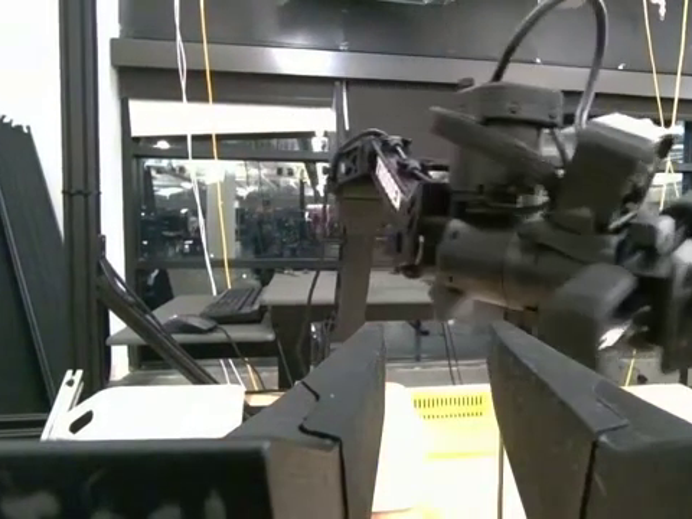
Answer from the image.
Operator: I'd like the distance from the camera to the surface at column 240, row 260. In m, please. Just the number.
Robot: 3.6
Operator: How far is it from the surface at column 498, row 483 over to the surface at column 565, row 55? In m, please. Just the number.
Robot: 3.7
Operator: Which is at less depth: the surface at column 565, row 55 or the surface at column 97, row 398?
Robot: surface at column 97, row 398
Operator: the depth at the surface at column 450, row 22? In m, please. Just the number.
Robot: 3.3
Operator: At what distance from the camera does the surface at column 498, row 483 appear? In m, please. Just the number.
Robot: 0.6
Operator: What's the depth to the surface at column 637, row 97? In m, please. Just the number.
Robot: 3.5
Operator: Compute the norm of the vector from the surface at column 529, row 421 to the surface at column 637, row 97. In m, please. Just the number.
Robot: 4.3
